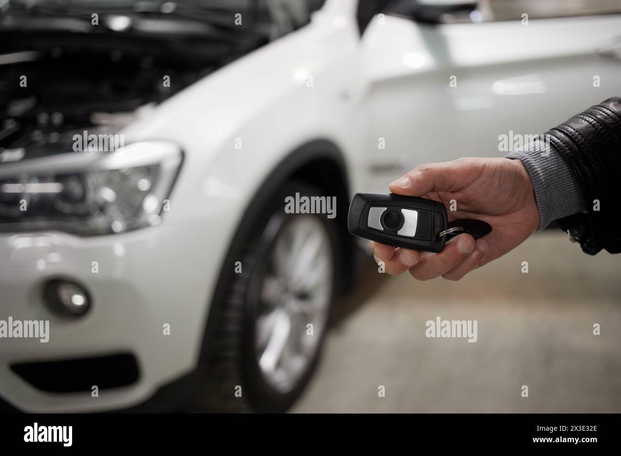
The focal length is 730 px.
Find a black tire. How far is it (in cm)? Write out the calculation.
Pixel: (242, 319)
Opposite edges: (231, 410), (295, 183)
Size in the image = √((295 - 231)² + (410 - 183)²) = 236 px
Actual size ≈ 62.2 cm
Depth = focal length × actual size / size in the image = 730 × 62.2 / 236 = 192.4 cm
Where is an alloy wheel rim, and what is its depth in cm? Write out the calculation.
Pixel: (293, 301)
Opposite edges: (278, 389), (308, 216)
Size in the image = √((308 - 278)² + (389 - 216)²) = 176 px
Actual size ≈ 51.0 cm
Depth = focal length × actual size / size in the image = 730 × 51.0 / 176 = 211.5 cm
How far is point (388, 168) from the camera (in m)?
2.329
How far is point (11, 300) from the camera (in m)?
1.705
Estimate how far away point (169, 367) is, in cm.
178.1
